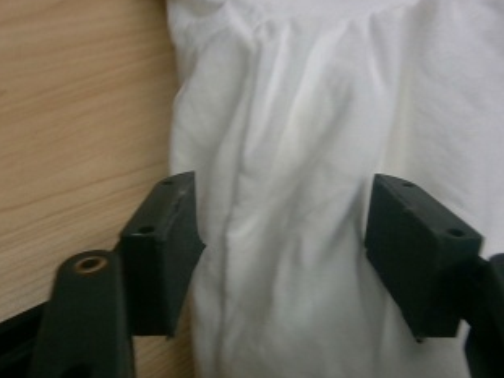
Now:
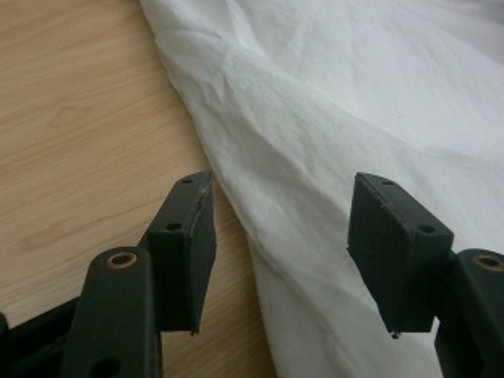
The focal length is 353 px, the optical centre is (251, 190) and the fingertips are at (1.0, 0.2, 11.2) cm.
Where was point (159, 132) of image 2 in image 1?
[80, 119]
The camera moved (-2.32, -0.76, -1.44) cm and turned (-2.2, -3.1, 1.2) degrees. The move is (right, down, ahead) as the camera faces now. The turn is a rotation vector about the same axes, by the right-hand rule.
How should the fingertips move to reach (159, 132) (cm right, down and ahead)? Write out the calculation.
Match in image 1: (80, 119)
Lens distortion: small
Without the rotation = (80, 119) rotated by (2.2, 3.1, -1.2) degrees = (100, 110)
Shift in x = 100 − 159 = -59 px
Pixels from centre = 100 − 251 = -151 px
Depth = (focal length × move right − pixels from centre × move ahead) / shift = (353 × (-2.32) − (-151) × (-1.44)) / (-59) = (-818.96 − 217.44) / (-59) = -1036.4 / (-59) = 17.6 cm
Right of the camera = (x − centre x) × depth / focal length = (159 − 251) × 17.6 / 353 = -4.6 cm
Down from the camera = (y − centre y) × depth / focal length = (132 − 190) × 17.6 / 353 = -2.9 cm
From the fingertips = (right, down, depth) − fingertips = (-4.6, -2.9, 17.6) − (1.0, 0.2, 11.2) = (-5.6, -3.1, 6.4) cm
Between the fingers? no
